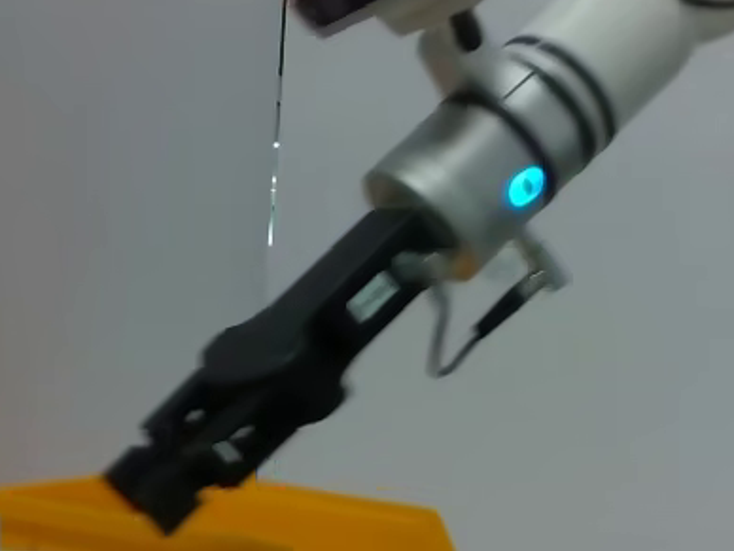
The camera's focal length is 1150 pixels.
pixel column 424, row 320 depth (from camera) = 37 inches
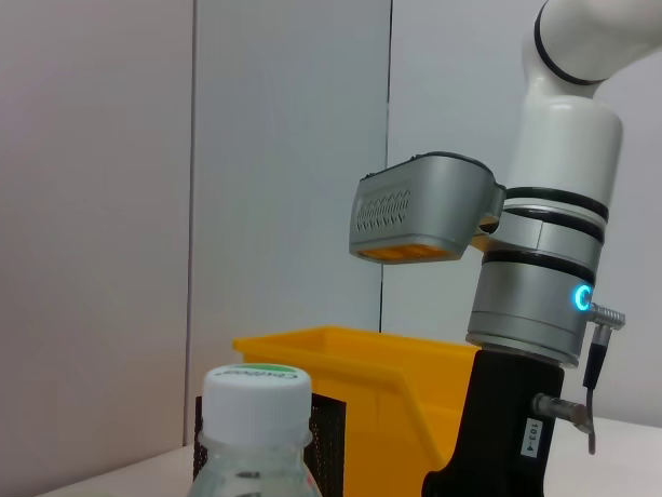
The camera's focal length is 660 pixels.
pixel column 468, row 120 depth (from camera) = 37 inches
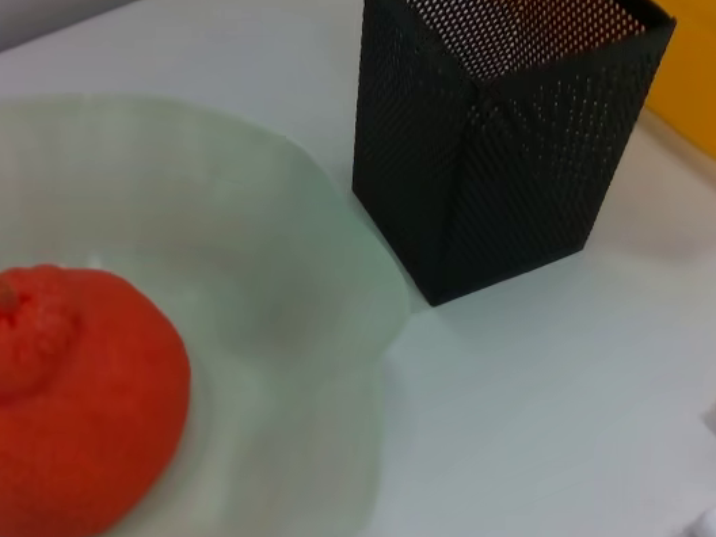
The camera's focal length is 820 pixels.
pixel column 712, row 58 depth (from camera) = 14 inches
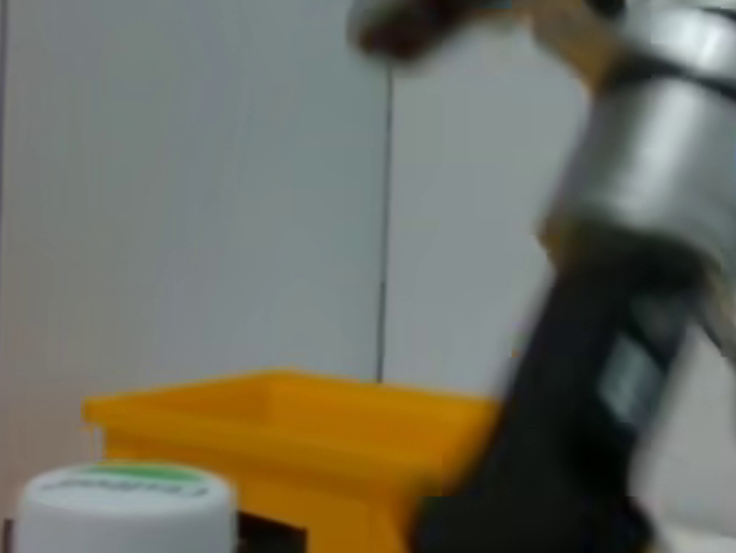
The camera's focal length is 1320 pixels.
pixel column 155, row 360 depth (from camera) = 31 inches
